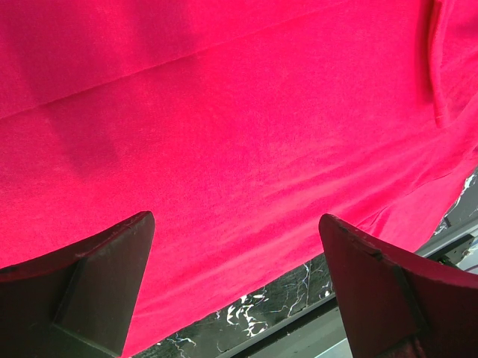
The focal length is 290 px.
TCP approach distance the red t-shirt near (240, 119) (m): 0.073
